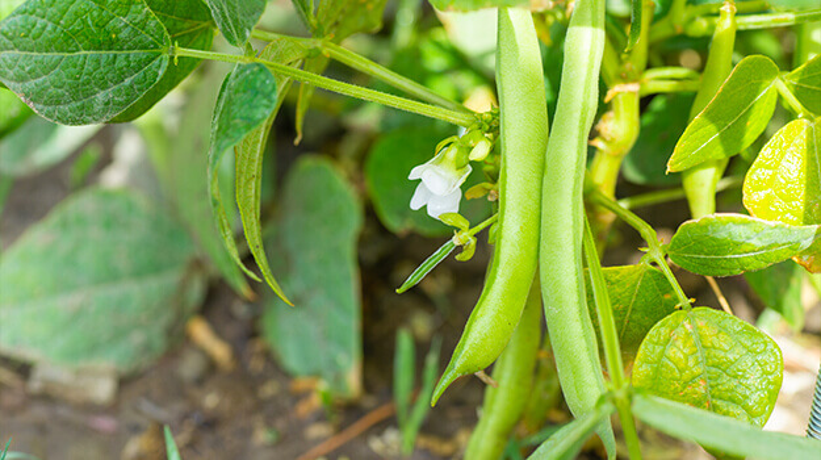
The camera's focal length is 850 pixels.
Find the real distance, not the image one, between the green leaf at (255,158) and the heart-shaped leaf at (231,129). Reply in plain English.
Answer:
Best guess: 4.3 cm.
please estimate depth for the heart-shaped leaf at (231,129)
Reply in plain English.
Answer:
Its depth is about 22.9 cm.
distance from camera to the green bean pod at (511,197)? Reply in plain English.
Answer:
About 24.4 cm from the camera.
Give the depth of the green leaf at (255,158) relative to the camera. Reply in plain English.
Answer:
Around 27.2 cm.
